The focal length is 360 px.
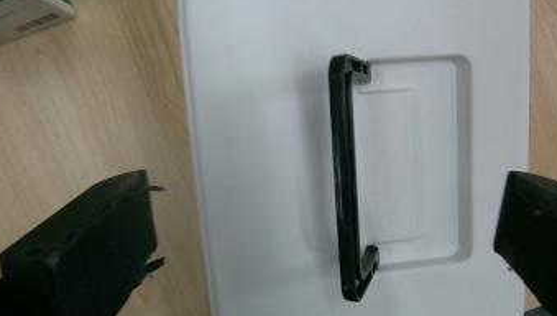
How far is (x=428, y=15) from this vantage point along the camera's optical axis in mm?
171

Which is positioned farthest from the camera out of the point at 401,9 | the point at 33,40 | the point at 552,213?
the point at 33,40

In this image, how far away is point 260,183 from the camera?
180 millimetres

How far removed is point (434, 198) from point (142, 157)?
0.16 meters

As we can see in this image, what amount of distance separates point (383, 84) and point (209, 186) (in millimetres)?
101

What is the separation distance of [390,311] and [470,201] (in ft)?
0.24

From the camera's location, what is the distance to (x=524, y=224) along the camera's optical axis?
7.7cm

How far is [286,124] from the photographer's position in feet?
0.58

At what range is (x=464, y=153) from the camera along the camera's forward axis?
182mm

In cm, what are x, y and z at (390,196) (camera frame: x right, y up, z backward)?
(5.9, -2.0, -18.4)

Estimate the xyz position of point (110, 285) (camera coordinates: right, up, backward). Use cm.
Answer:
(-3.4, -2.6, -7.3)

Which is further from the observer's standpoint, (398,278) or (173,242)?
(173,242)

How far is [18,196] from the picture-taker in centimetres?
20.7

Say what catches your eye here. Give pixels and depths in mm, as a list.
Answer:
- handle [345, 170]: 147 mm
- lid [252, 89]: 174 mm

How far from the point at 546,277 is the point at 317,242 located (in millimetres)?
119

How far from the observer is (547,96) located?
8.06 inches

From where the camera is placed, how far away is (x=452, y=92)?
17.9cm

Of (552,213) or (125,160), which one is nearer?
(552,213)
